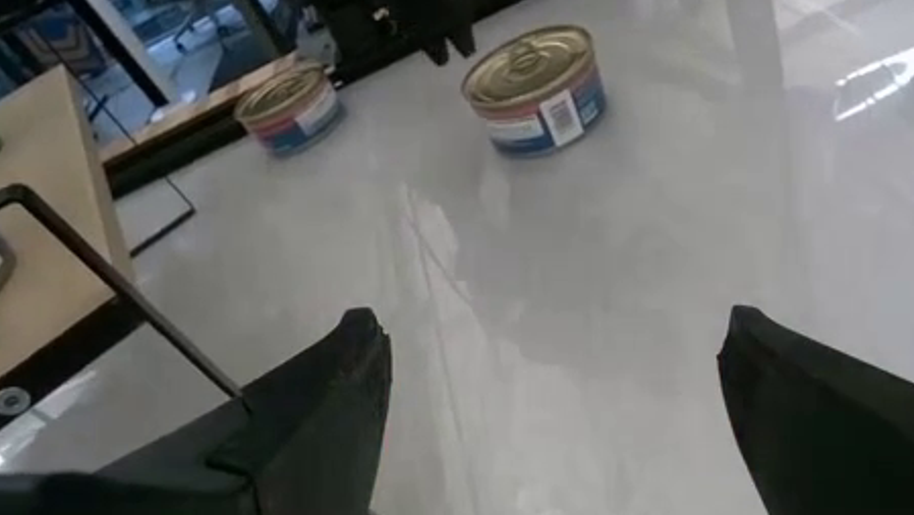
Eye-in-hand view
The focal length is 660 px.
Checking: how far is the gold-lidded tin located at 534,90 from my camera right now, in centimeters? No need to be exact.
38 cm or so.
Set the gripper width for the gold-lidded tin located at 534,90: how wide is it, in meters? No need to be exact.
0.07 m wide.
